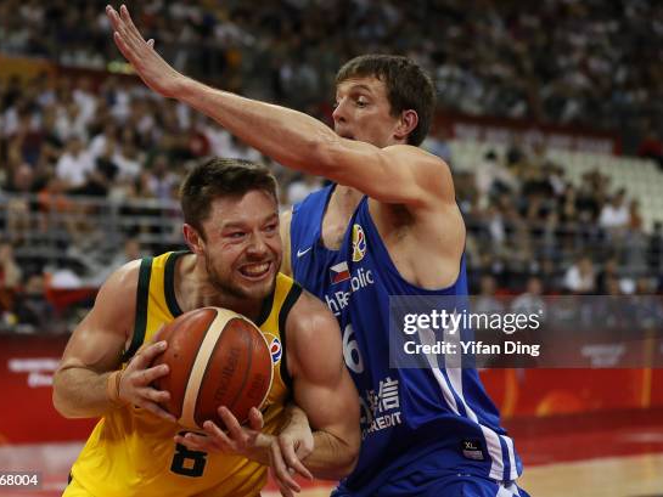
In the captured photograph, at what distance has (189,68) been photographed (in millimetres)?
15826

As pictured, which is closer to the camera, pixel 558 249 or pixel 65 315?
pixel 65 315

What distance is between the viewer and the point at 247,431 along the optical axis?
330 cm

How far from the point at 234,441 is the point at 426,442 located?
84 centimetres

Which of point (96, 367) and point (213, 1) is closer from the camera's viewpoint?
point (96, 367)

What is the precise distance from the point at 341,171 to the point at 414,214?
394 millimetres

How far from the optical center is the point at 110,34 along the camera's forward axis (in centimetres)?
1530

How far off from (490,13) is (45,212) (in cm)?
1400

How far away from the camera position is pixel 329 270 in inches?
162

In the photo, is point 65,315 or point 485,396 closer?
point 485,396

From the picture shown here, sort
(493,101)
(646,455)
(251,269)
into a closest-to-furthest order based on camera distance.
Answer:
(251,269) < (646,455) < (493,101)

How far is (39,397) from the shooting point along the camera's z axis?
9.33 metres

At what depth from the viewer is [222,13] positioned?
17891 millimetres

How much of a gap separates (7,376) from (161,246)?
265 cm

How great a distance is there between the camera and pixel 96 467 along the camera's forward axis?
377 cm

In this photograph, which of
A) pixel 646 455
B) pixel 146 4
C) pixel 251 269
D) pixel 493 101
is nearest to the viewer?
pixel 251 269

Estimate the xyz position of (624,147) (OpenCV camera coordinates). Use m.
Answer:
(5.89, -2.03, 21.64)

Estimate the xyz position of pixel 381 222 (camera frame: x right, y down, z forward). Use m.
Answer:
(0.18, -0.09, 3.92)

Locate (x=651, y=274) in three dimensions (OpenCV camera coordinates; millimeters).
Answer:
(4468, 357, 15039)

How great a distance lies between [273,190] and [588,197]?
13.8 m

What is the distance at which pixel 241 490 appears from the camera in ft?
12.5

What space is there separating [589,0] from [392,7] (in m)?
6.41

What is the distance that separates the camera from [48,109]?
12.2 m
